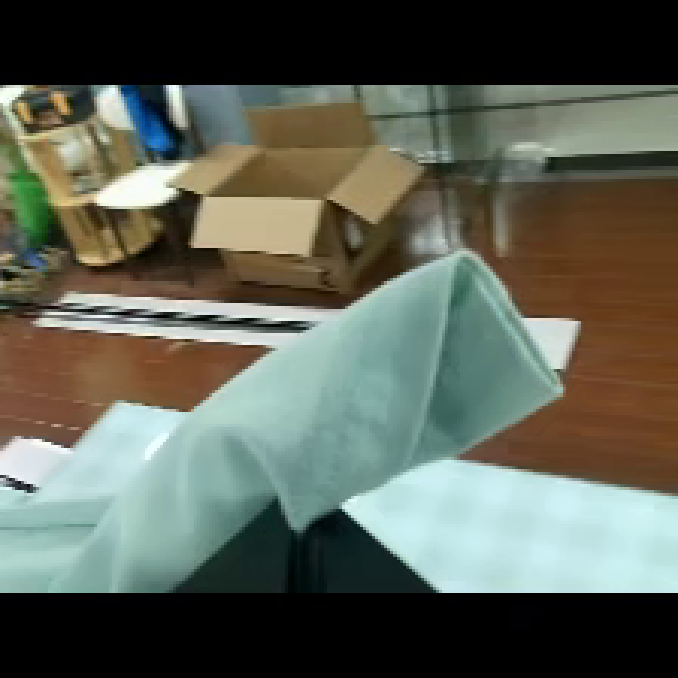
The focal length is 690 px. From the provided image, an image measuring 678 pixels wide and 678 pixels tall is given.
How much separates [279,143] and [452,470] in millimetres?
1440

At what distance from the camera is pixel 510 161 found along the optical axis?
2.124 m

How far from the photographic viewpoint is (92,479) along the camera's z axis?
3.390ft

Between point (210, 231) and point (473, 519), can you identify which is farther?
point (210, 231)

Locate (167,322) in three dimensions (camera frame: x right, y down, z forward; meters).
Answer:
(-0.374, -0.164, 2.059)

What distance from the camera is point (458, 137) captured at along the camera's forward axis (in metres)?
2.094

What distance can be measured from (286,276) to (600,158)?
99.5 cm

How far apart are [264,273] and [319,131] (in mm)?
426

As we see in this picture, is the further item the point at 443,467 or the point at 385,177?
the point at 385,177

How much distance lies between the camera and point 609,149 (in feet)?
6.658

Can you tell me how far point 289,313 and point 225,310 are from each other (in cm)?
21.1

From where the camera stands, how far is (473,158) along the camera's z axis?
2.136m

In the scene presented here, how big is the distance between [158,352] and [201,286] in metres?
0.311

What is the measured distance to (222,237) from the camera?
1.943 meters

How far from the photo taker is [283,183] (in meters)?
2.039

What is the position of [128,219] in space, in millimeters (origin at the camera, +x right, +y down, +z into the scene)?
(-557, -533, 2338)

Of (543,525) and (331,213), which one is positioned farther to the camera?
(331,213)

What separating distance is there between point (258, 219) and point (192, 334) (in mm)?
378

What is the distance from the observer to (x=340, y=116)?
1897mm

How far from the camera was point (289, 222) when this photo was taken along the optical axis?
1797 millimetres

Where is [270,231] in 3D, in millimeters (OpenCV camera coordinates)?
(-61, -386, 1834)
